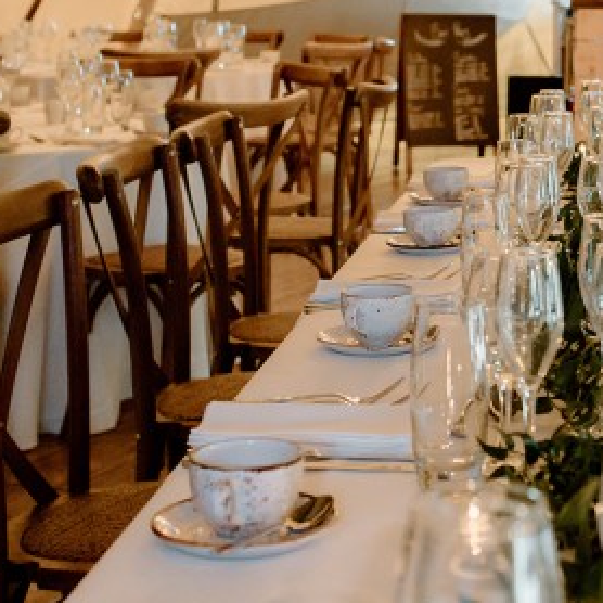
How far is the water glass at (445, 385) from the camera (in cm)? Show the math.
Opposite edges: (426, 304), (444, 484)
Actual size ~ 16.3 cm
Size in pixels = sqrt((444 - 426)**2 + (484 - 304)**2) = 181 px
Focal length ~ 1690 px
Distance = focal length * actual size / size in pixels = 1690 * 16.3 / 181 = 152.2 cm
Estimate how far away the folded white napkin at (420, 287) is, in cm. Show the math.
Opposite edges: (311, 294), (458, 294)
Actual size ~ 23.2 cm
Size in pixels = 458 - 311 = 147 px
Distance = focal length * actual size / size in pixels = 1690 * 23.2 / 147 = 266.7 cm
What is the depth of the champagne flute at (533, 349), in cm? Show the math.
Opposite edges: (528, 243), (528, 432)
Actual size ~ 18.2 cm
Size in pixels = 432 - 243 = 189 px
Distance = focal length * actual size / size in pixels = 1690 * 18.2 / 189 = 162.7 cm
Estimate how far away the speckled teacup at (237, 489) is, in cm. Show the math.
Opposite edges: (187, 473), (304, 473)
Actual size ~ 10.7 cm
Size in pixels = 304 - 187 = 117 px
Distance = focal length * actual size / size in pixels = 1690 * 10.7 / 117 = 154.6 cm
